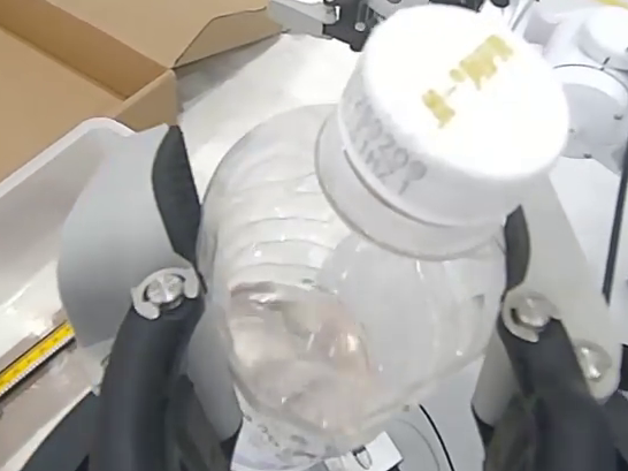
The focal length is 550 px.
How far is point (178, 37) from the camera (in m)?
0.537
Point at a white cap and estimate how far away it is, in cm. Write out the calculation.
Position in the image: (453, 113)
Edges: (366, 46), (530, 186)
Size in the image = √((530 - 366)² + (186 - 46)²) = 216 px
Actual size ≈ 3.1 cm
Depth = focal length · actual size / size in the image = 550 · 3.1 / 216 = 7.9 cm
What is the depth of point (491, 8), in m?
0.398
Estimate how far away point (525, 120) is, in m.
0.080
